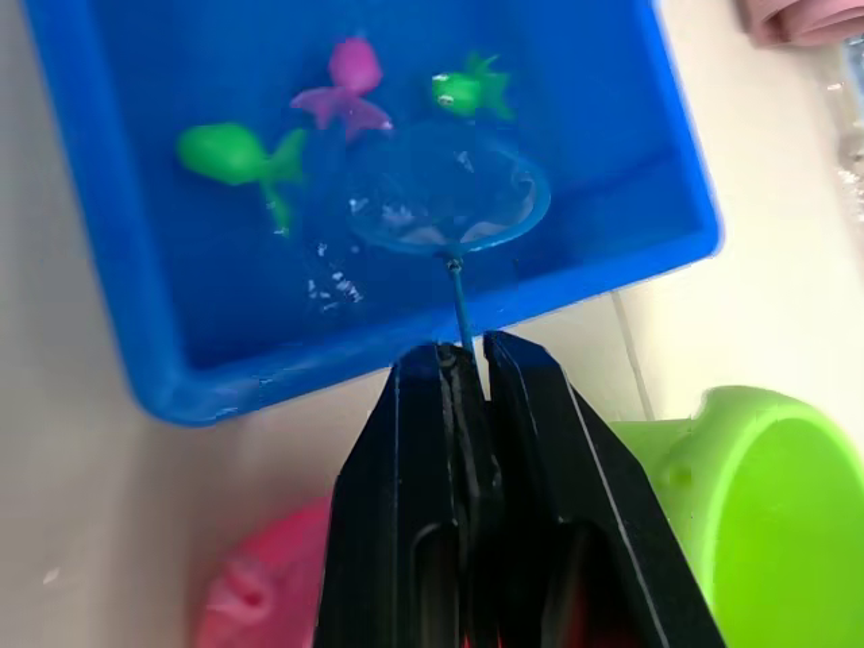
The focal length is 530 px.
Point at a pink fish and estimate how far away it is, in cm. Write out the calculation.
Pixel: (355, 70)
Endpoints: (331, 75), (392, 125)
Apparent span = √((392 - 331)² + (125 - 75)²) = 79 px
Real span ≈ 2.9 cm
Depth = focal length · real span / apparent span = 530 · 2.9 / 79 = 19.5 cm
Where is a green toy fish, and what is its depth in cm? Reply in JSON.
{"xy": [226, 154], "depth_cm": 16.6}
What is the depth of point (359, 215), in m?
0.17
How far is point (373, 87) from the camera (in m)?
0.21
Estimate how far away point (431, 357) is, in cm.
8.0
